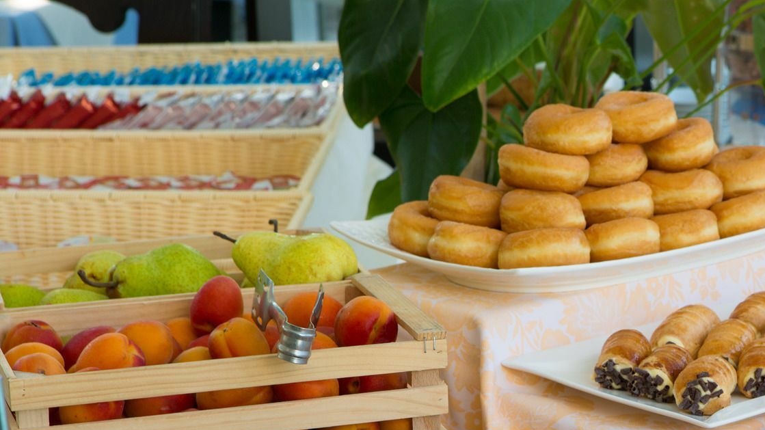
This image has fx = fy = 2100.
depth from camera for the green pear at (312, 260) 5.5 ft
